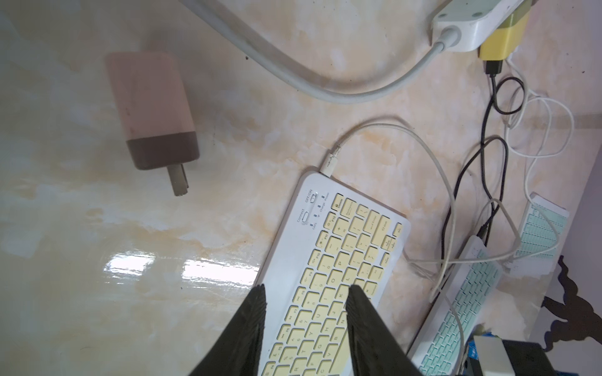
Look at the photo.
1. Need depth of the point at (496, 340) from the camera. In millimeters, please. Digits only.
182
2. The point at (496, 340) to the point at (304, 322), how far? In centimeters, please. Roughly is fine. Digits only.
17
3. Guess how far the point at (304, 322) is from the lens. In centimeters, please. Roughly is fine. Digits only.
19
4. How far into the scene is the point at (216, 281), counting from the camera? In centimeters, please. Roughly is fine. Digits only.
15
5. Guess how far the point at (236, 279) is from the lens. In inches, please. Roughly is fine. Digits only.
6
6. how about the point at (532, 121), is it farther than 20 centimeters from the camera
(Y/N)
Y
